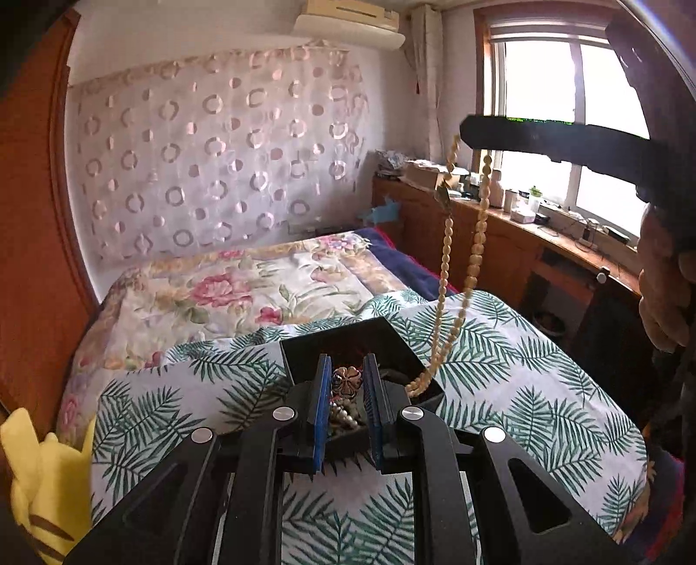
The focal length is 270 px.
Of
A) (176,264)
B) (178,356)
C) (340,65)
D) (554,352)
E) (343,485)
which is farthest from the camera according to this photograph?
(340,65)

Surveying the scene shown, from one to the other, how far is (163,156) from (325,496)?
6.735 ft

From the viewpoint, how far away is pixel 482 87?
132.8cm

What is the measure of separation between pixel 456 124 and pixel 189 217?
7.117 ft

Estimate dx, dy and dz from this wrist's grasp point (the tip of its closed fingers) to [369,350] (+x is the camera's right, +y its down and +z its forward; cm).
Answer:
(2.7, 3.2, 19.0)

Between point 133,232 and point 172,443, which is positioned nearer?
point 172,443

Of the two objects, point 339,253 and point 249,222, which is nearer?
point 339,253

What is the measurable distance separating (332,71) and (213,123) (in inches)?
38.64

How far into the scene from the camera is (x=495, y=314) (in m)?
0.424

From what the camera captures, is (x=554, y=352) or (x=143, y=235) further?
(x=143, y=235)

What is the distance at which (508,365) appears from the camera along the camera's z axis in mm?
326

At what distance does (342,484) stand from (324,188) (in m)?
2.105

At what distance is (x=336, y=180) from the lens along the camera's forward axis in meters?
2.027

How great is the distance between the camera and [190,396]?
26.8 cm

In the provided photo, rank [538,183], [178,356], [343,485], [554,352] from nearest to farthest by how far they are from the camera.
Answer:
[343,485] < [554,352] < [178,356] < [538,183]

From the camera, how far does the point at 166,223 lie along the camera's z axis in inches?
62.37

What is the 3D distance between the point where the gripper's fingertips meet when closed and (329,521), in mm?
165

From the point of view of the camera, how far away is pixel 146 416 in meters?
0.230

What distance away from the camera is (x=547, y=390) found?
27.9 centimetres

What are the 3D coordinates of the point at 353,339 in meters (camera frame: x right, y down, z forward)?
(0.006, 0.051, 0.311)

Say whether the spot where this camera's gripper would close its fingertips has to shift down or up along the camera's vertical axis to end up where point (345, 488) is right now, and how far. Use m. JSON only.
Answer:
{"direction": "down", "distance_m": 0.141}

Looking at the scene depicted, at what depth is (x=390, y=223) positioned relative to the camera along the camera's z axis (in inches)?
74.71

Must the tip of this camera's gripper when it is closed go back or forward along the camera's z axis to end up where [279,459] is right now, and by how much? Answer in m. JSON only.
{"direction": "back", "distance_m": 0.064}

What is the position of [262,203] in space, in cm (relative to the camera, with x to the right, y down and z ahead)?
(-64.8, -70.1, 188.4)

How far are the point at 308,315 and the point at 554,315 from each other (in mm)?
1537

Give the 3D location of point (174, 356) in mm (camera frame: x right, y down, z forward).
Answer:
(-465, 163, 596)

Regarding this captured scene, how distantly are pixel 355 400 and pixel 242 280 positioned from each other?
94.4 centimetres
